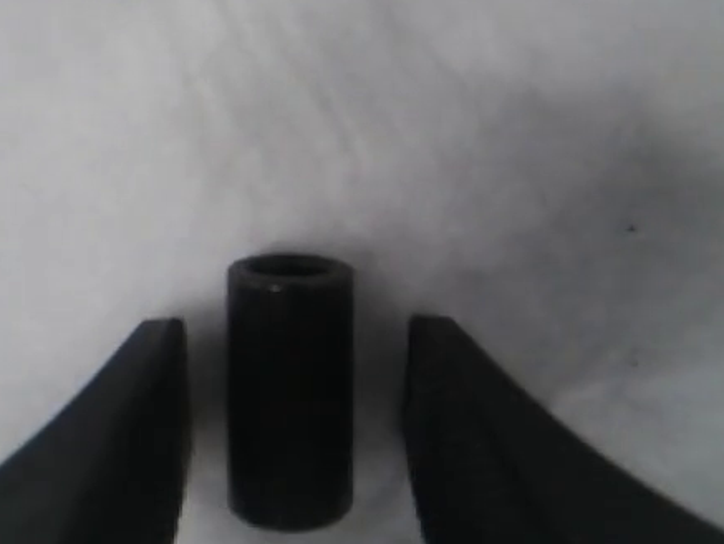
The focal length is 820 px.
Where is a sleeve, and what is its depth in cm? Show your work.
Pixel: (290, 415)
Endpoints: (289, 254), (289, 531)
Size in the image = 531 - 254 = 277 px
Real size ≈ 3.8 cm
Distance = focal length * real size / size in the image = 820 * 3.8 / 277 = 11.2 cm
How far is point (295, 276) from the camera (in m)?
0.118
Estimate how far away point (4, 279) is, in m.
0.126
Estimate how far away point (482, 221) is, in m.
0.122
